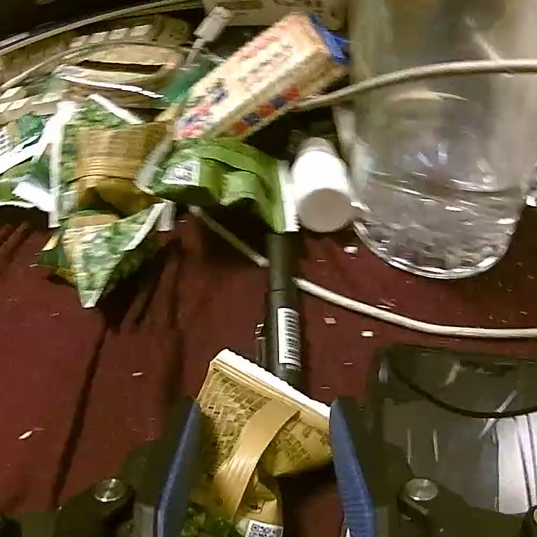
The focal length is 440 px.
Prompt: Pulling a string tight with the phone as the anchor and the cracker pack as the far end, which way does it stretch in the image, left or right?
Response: Left

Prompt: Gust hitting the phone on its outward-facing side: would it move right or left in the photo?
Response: Left

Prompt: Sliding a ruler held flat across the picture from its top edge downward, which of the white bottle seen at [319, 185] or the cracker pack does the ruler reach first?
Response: The cracker pack

